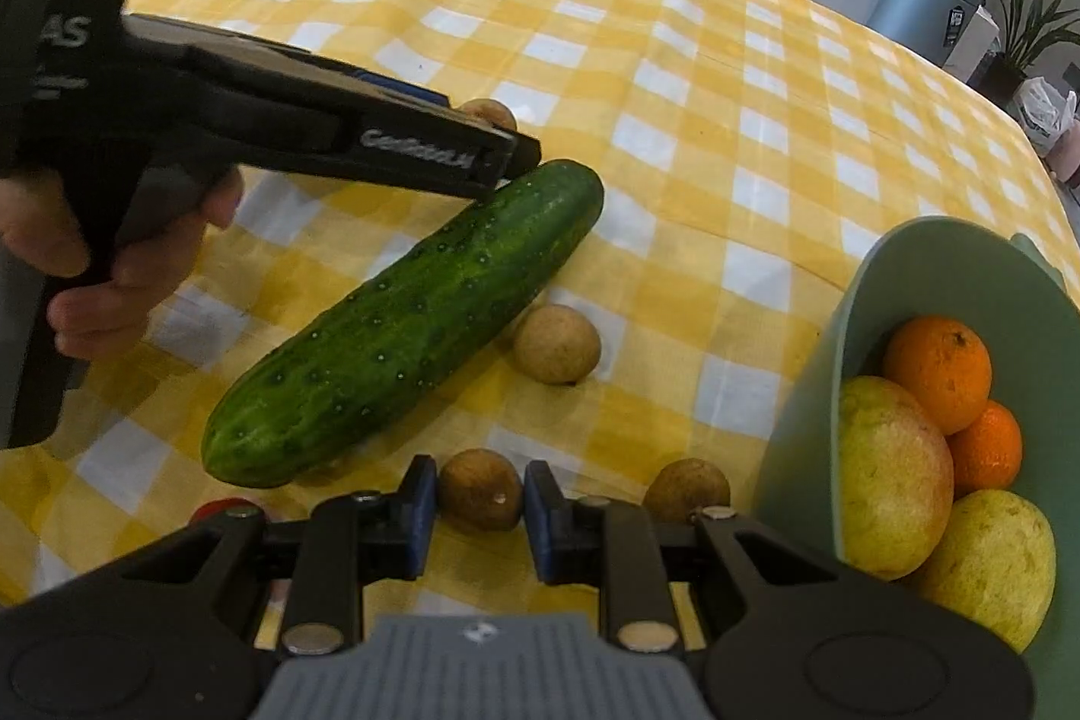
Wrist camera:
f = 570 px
is the cucumber thinner than 8.6 cm across
yes
